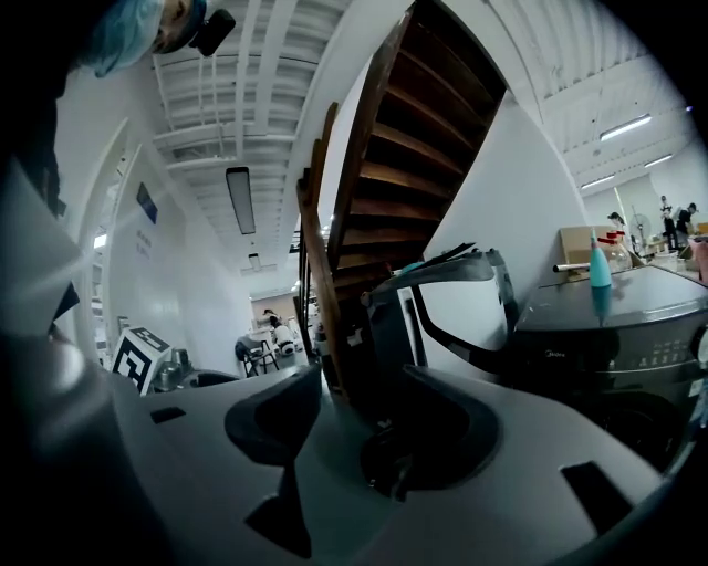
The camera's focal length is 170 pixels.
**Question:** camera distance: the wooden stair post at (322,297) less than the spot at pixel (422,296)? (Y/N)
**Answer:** N

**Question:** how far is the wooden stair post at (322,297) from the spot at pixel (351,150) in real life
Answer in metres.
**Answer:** 1.178 metres

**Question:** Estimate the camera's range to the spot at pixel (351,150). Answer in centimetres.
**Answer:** 91.1 centimetres

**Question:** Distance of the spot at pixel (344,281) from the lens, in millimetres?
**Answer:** 1758 millimetres

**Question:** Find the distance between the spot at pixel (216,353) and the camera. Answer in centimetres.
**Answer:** 166.9 centimetres

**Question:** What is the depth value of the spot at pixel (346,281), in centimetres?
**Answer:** 177.3 centimetres

